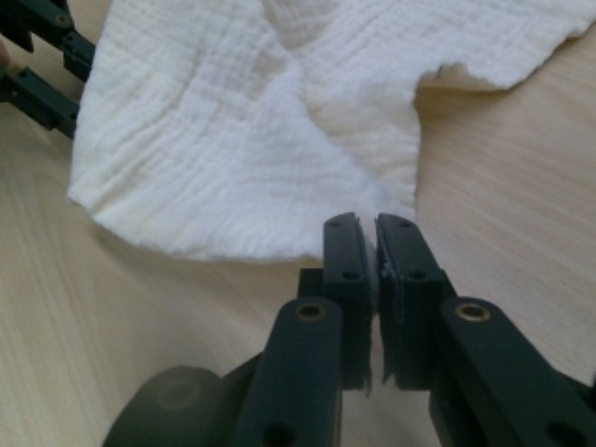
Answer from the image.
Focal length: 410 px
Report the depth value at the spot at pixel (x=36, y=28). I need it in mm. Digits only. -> 223
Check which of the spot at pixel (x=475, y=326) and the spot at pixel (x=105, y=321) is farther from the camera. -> spot at pixel (x=105, y=321)
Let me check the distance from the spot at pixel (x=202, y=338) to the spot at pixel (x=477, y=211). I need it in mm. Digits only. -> 107
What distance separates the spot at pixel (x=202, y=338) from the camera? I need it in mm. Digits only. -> 144
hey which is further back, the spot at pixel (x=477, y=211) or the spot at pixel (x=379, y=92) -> spot at pixel (x=379, y=92)
